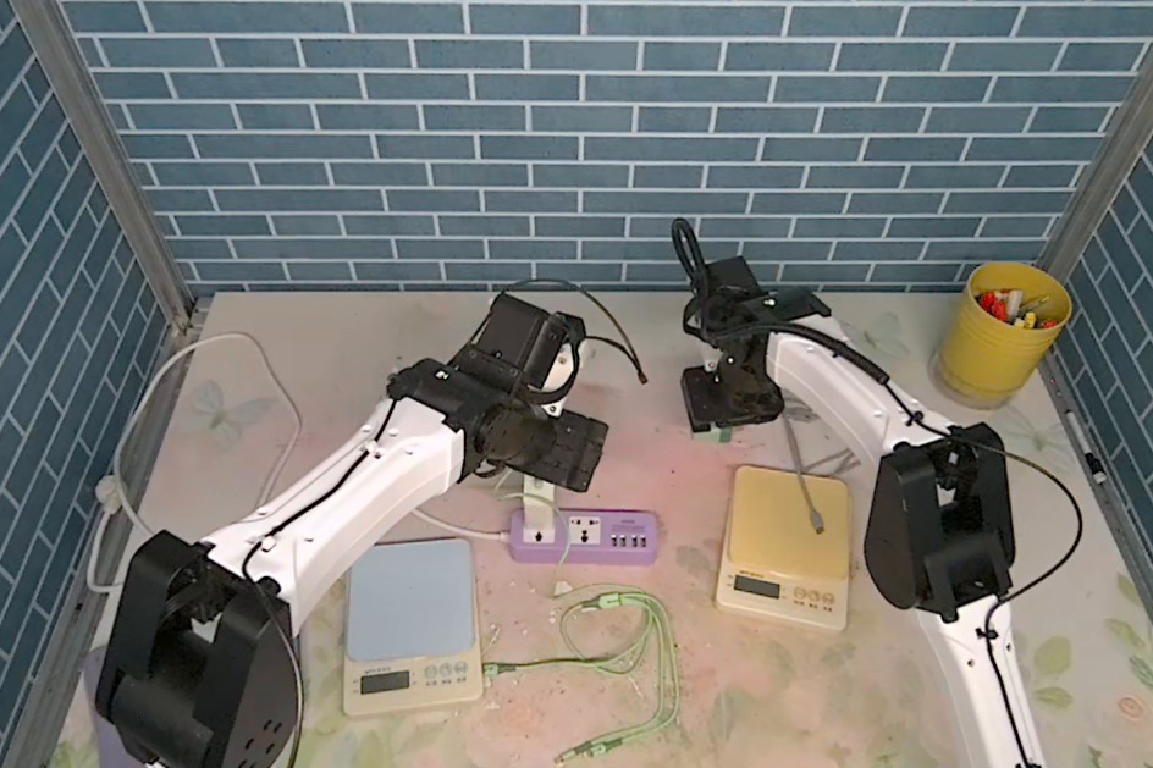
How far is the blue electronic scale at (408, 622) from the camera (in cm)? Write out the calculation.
Edge pixels: (343, 622), (472, 622)
Real size ≈ 13.0 cm
Size in pixels = 472 - 343 = 129 px
Focal length ≈ 900 px
Distance from the camera = focal length · real size / size in pixels = 900 · 13.0 / 129 = 90.7 cm
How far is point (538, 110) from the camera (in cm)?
104.6
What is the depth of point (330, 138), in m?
1.07
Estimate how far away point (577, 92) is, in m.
1.03
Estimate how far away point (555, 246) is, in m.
1.20
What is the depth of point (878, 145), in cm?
108.3
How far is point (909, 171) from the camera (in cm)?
111.3
